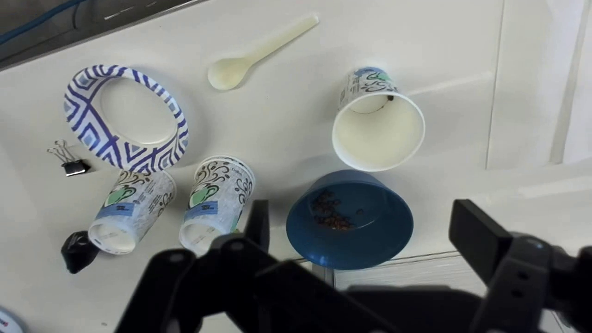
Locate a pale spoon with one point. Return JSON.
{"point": [258, 50]}
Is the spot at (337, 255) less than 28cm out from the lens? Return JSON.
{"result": false}
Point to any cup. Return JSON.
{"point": [379, 132]}
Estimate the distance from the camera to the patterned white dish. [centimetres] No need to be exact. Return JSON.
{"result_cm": 43}
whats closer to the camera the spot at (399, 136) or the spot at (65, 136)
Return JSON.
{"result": "spot at (399, 136)"}
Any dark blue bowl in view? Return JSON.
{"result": true}
